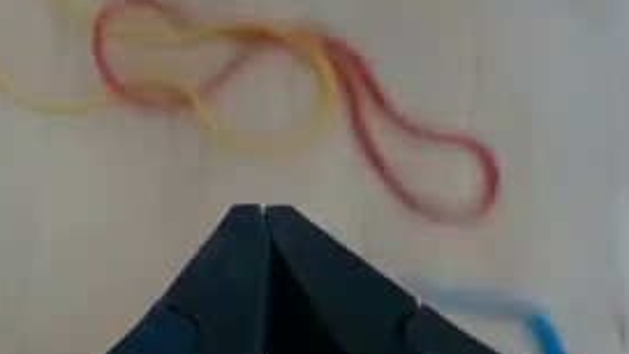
Find the depth of point column 382, row 285.
a) 3.2 in b) 4.5 in
=> a
So how far away from us is point column 112, row 156 in this picture?
a) 14.7 in b) 8.5 in
=> b
Report the depth value at point column 246, row 42.
a) 4.6 in b) 9.5 in
=> b
